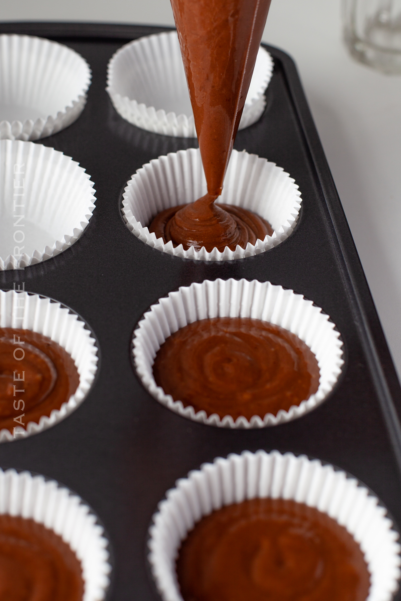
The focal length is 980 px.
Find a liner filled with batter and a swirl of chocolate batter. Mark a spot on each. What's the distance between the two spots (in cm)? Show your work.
Liner filled with batter: at (237, 353), depth ≈ 33.3 cm
Swirl of chocolate batter: at (236, 368), depth ≈ 32.8 cm
Gap in the image plane ≈ 0.5 cm
Depth gap = 33.3 − 32.8 = 0.5 cm
Straight-line distance = √(gap in the image plane² + depth gap²) = √(0.5² + 0.5²) = 0.7 cm
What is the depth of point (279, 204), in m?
0.391
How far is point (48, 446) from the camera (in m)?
0.299
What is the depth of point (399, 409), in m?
0.307
